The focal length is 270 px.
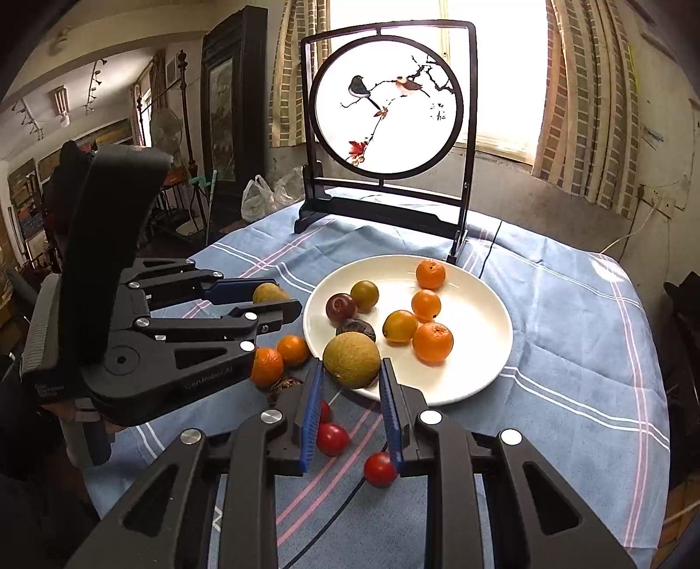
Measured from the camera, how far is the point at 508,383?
0.835 feet

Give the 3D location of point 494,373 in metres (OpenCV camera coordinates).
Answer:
(0.143, 0.075, 0.236)

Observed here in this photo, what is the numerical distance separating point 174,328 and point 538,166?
1043mm

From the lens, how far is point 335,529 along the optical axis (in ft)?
0.51

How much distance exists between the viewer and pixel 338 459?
0.690 feet

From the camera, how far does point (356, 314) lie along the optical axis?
1.054ft

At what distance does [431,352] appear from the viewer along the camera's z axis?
0.886 ft

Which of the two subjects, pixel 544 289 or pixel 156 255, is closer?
pixel 544 289

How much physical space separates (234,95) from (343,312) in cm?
162.4

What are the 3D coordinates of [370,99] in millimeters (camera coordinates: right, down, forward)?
(34, -367, 399)

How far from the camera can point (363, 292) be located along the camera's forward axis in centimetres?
33.9

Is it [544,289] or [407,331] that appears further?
[544,289]

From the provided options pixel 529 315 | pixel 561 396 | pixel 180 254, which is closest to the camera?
pixel 561 396

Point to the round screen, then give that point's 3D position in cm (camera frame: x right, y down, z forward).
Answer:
[387,116], at (6.5, -33.1, 40.9)

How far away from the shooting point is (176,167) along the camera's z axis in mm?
1906

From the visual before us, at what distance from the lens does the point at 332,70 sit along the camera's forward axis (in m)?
0.38

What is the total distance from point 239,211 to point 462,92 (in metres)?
1.54

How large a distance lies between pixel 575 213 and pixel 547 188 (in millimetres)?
158
